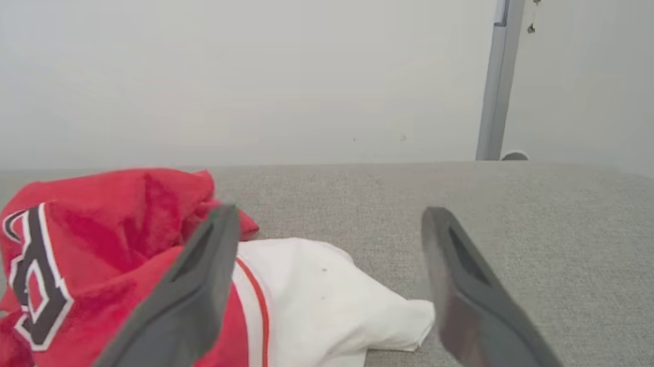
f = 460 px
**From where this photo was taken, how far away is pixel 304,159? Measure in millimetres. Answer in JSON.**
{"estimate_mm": 625}

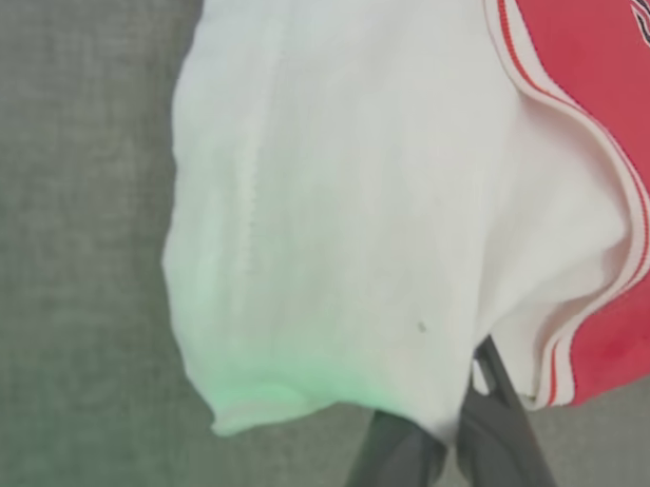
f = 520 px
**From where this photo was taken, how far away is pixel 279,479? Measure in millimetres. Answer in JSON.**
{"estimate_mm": 138}

